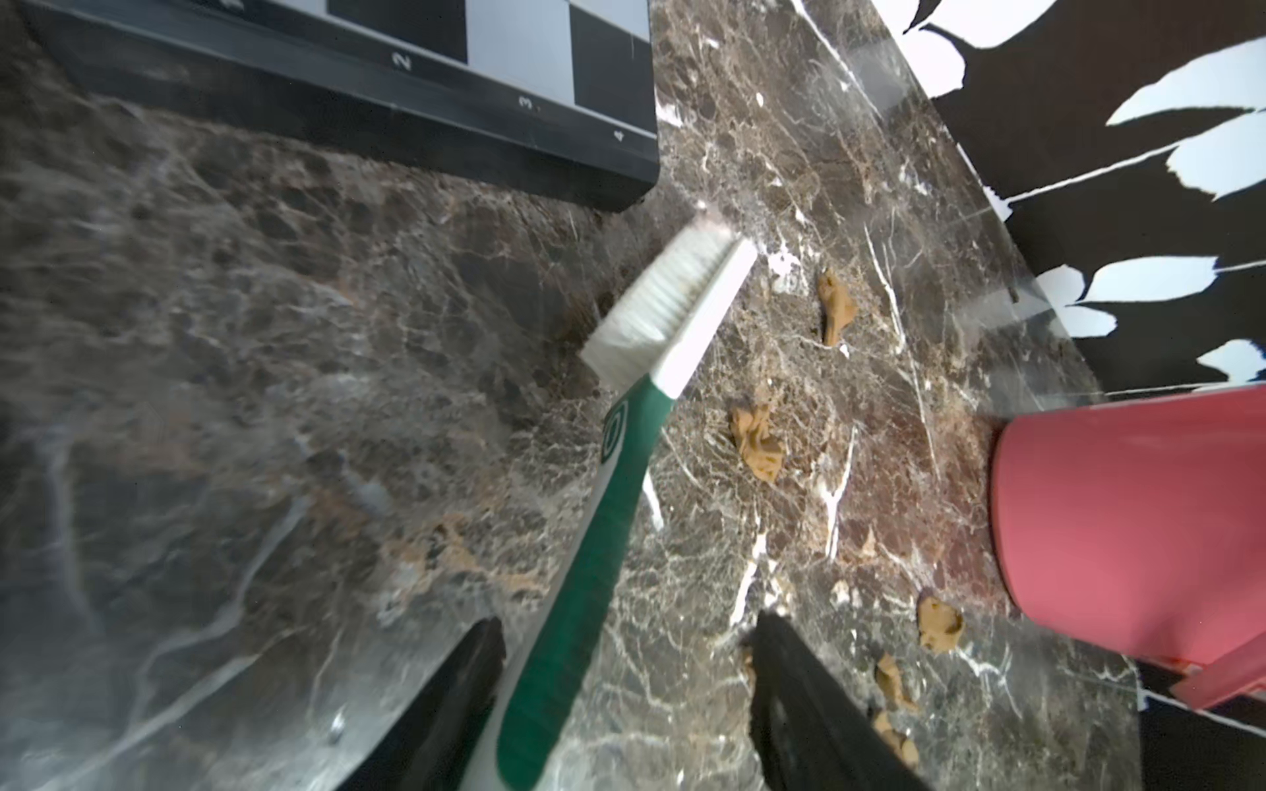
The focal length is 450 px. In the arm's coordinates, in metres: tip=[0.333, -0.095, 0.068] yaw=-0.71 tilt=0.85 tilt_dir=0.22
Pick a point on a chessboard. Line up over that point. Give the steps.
Chessboard: at (342, 88)
Spot straight below the gripper: (525, 582)
Offset right in the image ~ -0.060 m
Offset up in the image ~ 0.113 m
Image right, in the arm's axes = (cos(yaw), sin(yaw)) = (cos(-0.71), sin(-0.71)) = (0.758, -0.652)
Image up, in the arm's axes = (-sin(yaw), cos(yaw)) = (0.652, 0.758)
Move = offset right * image right + offset up * image up = -0.060 * (0.758, -0.652) + 0.113 * (0.652, 0.758) = (0.028, 0.125) m
New position = tip + move = (0.333, -0.095) + (0.028, 0.125) = (0.361, 0.030) m
Distance to move = sqrt(0.028**2 + 0.125**2) = 0.128 m
Lined up already (within 0.02 m)? 0.128 >= 0.02, so no
